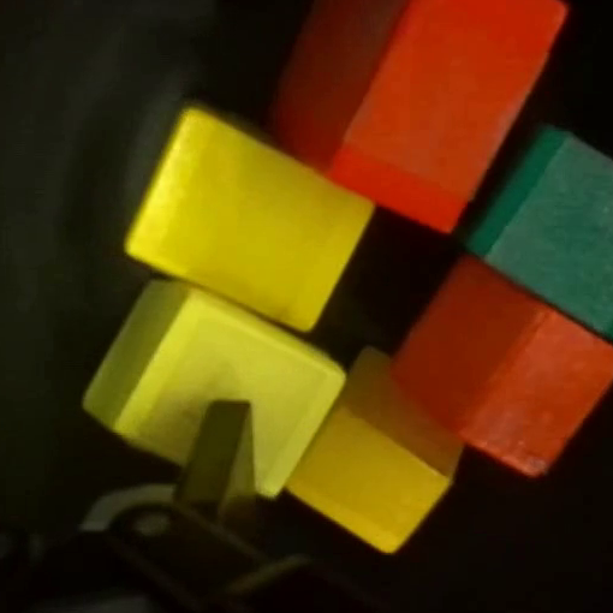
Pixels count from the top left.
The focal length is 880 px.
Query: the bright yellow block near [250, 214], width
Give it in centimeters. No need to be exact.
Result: I'd say 4 centimeters.
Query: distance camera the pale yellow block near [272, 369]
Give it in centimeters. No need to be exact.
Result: Around 15 centimeters.
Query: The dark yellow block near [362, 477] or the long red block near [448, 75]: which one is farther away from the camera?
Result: The dark yellow block sits farther back.
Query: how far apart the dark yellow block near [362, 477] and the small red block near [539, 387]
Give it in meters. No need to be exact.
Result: Estimated: 0.04 meters.
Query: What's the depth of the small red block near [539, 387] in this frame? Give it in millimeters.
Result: It's roughly 153 millimeters from the lens.
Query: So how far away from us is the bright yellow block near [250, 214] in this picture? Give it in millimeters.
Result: That's 151 millimeters.
